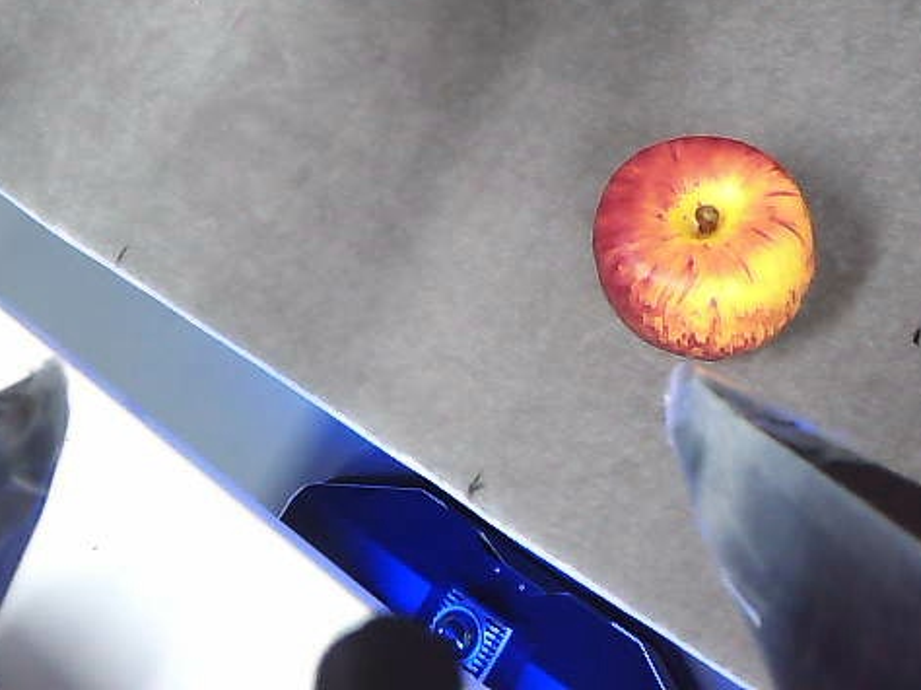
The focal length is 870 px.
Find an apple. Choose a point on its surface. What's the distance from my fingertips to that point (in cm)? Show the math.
Where the fingertips would meet: at (374, 389), depth ≈ 13.4 cm
Apple: at (702, 228), depth ≈ 28.1 cm
Ahead = object depth - fingertip depth = 28.1 - 13.4 = 14.7 cm
Right of the fingertips ≈ 10.5 cm
Down from the fingertips ≈ -2.3 cm
Distance = √(ahead² + right² + down²) = √(14.7² + 10.5² + (-2.3)²) = 18.2 cm
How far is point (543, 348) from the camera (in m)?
0.347
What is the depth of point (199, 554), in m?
0.366
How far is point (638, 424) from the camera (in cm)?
32.3
